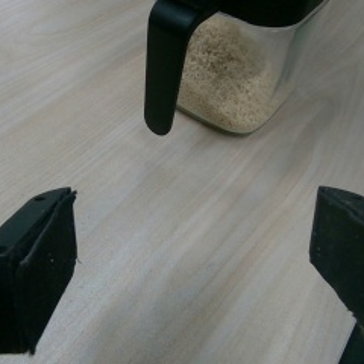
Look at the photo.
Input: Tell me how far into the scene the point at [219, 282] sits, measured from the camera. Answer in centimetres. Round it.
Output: 14 cm
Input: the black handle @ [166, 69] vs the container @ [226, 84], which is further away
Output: the container
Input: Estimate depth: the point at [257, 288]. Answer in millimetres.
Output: 139 mm
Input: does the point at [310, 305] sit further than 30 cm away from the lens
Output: no
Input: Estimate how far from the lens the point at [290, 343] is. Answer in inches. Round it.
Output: 5 in
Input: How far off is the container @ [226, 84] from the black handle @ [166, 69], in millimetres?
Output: 43 mm
